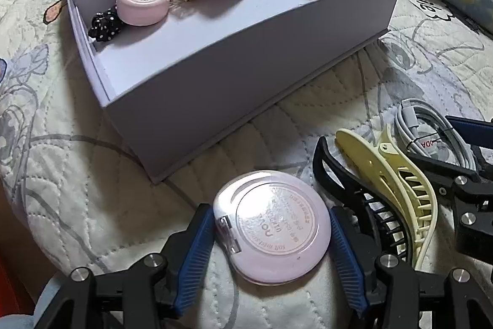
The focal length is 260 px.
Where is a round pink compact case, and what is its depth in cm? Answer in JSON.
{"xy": [272, 225], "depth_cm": 10.7}
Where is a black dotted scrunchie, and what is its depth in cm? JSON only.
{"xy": [105, 25], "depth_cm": 17.7}
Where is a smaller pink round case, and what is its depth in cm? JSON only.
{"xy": [143, 2], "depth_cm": 17.6}
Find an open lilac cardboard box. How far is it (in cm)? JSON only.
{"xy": [253, 78], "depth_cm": 12.4}
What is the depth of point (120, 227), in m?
0.104
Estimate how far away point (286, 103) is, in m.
0.155
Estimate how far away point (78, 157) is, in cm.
11.7
